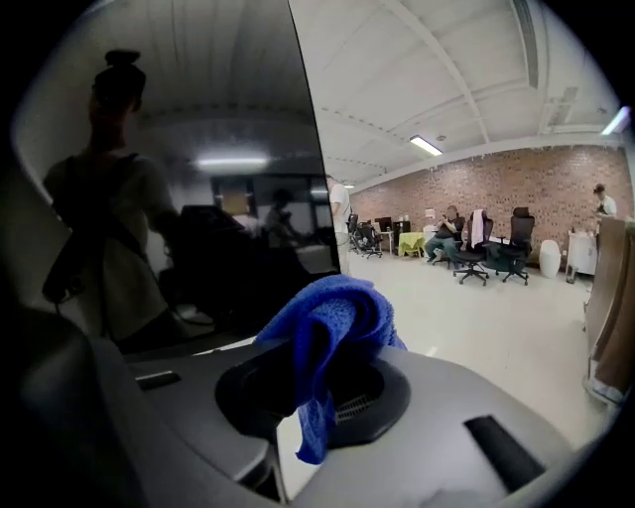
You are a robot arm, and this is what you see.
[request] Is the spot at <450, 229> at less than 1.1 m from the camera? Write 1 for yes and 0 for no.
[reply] 0
